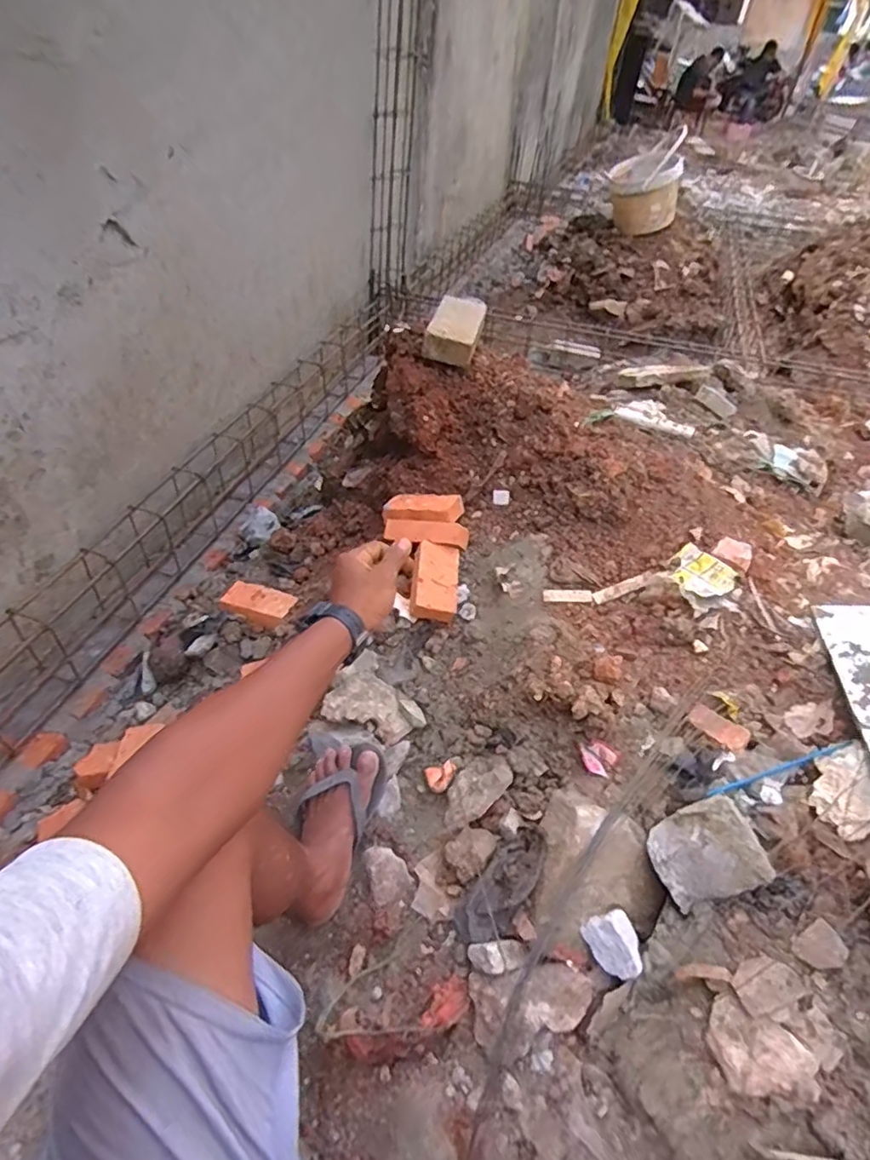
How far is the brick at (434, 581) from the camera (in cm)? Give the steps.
Edges: (439, 544), (432, 621)
Actual span ≈ 14.3 cm
Span in pixels = sqrt((439 - 432)^2 + (621 - 544)^2) = 77 px
Focal length ≈ 590 px
Depth = focal length * actual span / span in pixels = 590 * 14.3 / 77 = 109.6 cm
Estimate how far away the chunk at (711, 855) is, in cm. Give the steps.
Edges: (658, 878), (754, 832)
Actual span ≈ 13.8 cm
Span in pixels = sqrt((754 - 658)^2 + (878 - 832)^2) = 106 px
Depth = focal length * actual span / span in pixels = 590 * 13.8 / 106 = 76.8 cm
